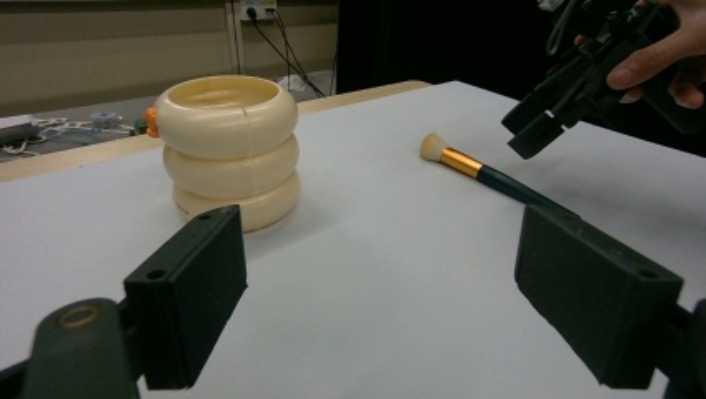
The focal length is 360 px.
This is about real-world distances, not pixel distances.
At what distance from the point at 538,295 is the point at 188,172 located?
0.733 feet

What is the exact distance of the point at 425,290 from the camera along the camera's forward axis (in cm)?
24.1

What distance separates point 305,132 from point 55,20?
3.646 feet

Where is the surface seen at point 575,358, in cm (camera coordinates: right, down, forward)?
(12.8, 9.2, 20.4)

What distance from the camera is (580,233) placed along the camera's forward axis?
80 millimetres

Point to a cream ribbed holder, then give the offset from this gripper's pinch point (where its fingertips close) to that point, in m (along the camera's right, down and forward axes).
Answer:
(230, 150), offset (-0.089, -0.038, 0.121)

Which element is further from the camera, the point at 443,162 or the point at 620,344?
the point at 443,162

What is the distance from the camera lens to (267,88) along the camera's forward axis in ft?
0.94

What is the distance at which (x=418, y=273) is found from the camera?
0.830 feet

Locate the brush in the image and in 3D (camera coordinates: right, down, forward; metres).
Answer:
(478,168), at (0.128, -0.030, 0.360)

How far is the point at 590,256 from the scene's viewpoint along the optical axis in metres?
0.07

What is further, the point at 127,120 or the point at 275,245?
the point at 127,120

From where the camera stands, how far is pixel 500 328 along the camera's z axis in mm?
218

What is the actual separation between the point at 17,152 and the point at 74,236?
1.81 metres

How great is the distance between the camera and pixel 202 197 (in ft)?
0.84

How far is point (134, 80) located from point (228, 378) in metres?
1.40

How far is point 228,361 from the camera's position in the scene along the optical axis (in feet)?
0.63

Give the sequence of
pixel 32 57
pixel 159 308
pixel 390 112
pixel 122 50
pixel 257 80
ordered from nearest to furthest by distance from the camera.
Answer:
pixel 159 308
pixel 257 80
pixel 390 112
pixel 32 57
pixel 122 50

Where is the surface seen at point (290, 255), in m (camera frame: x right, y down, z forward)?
(-0.044, 0.042, 0.264)
